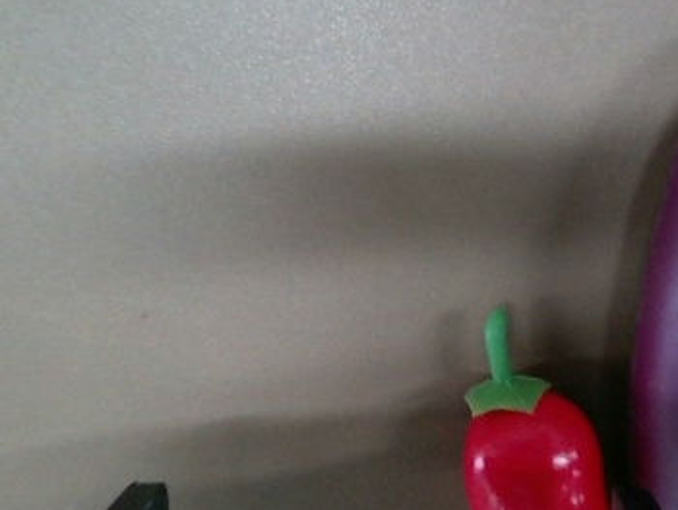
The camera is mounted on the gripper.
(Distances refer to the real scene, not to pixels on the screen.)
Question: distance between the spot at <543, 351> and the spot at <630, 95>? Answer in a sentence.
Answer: The distance is about 0.066 m.

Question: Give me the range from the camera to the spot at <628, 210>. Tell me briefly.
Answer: Looks like 0.174 m.

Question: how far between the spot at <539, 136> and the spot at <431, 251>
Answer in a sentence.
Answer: They're about 0.038 m apart.

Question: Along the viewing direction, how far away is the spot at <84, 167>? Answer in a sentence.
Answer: I'd estimate 0.182 m.

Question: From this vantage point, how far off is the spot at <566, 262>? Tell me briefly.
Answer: 0.178 m, roughly.

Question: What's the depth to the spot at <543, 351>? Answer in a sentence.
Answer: I'd estimate 0.183 m.

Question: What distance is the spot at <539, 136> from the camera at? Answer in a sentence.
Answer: The depth is 0.172 m.

